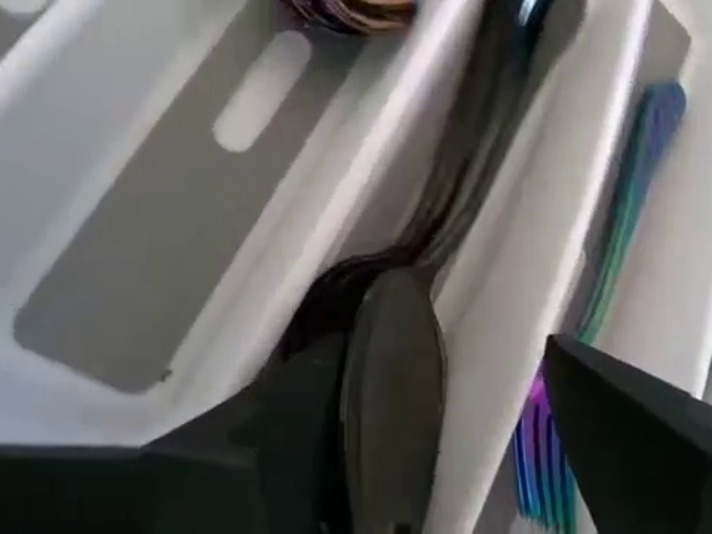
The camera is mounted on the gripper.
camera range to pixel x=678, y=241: 16 cm
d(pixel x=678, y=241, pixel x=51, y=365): 19 cm
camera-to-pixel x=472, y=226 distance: 15 cm
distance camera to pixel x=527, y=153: 16 cm
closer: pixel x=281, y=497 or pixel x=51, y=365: Pixel x=281, y=497
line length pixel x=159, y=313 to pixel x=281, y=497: 8 cm
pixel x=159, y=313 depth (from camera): 13 cm
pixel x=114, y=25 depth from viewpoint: 13 cm
